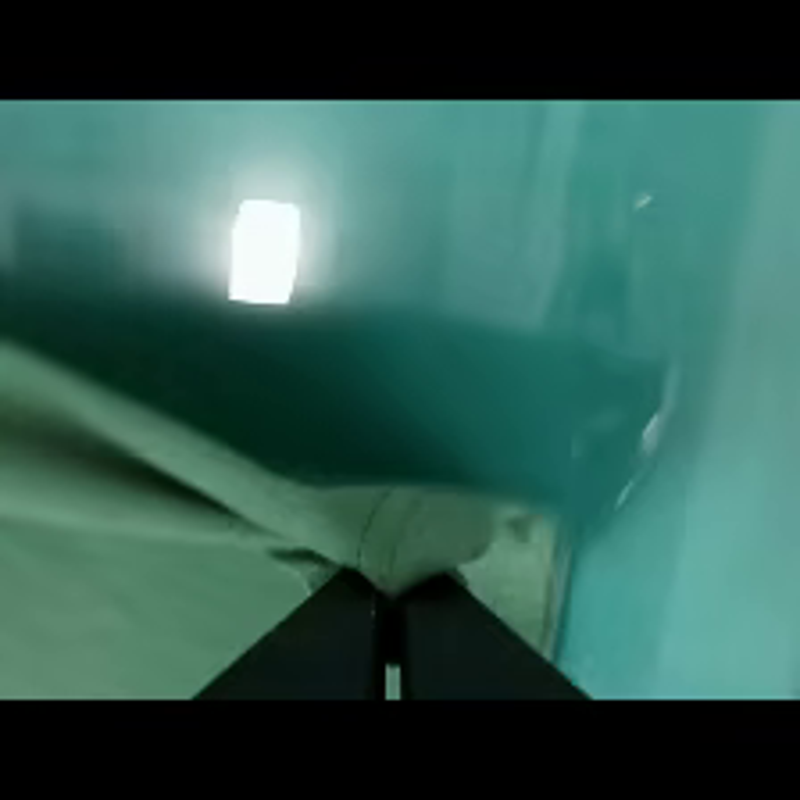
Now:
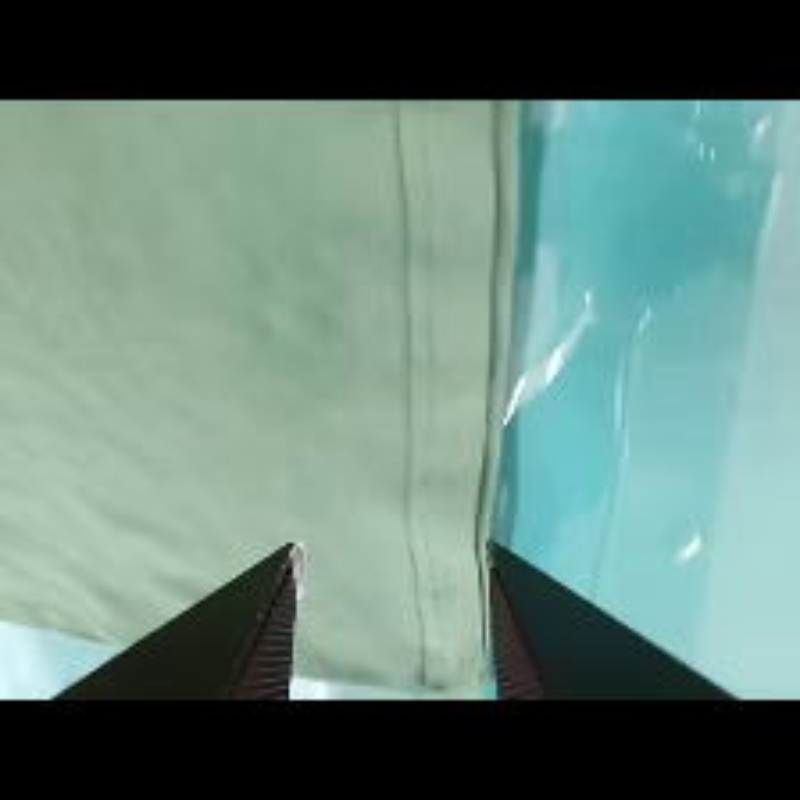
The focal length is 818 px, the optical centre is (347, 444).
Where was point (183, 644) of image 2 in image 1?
on the gripper
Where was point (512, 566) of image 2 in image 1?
on the gripper
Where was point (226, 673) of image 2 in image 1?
on the gripper
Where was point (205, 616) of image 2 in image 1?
on the gripper
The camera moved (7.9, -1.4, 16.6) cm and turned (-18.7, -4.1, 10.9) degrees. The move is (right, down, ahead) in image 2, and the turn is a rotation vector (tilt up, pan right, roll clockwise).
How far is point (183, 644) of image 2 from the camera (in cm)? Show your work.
In image 1: it moves with the camera, so can't triangulate
Estimated depth ≈ 11.7 cm
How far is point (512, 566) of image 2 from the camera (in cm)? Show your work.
In image 1: it moves with the camera, so can't triangulate
Estimated depth ≈ 16.3 cm
